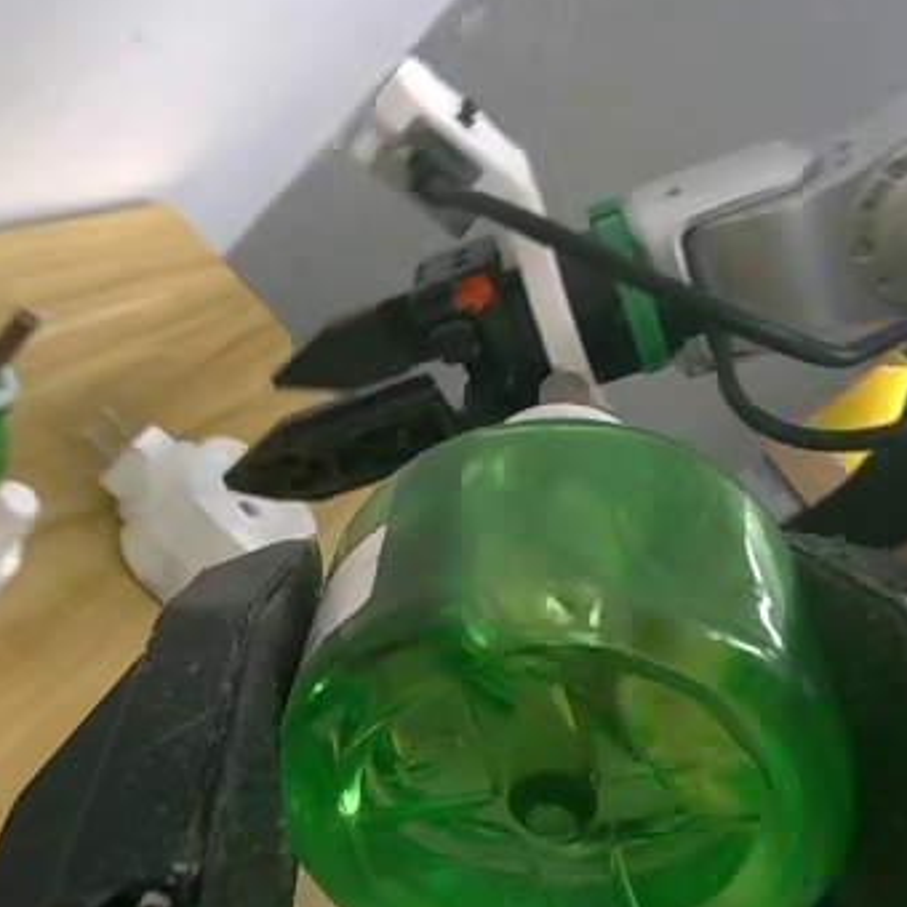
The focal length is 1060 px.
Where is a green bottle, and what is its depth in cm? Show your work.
Position in the image: (558, 702)
Edge pixels: (292, 700), (833, 700)
Size in pixels = 833 - 292 = 541 px
Real size: about 3.9 cm
Distance from the camera = focal length * real size / size in pixels = 1060 * 3.9 / 541 = 7.6 cm
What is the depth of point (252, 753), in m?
0.073
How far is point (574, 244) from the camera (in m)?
0.284
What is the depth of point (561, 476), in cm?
8.8
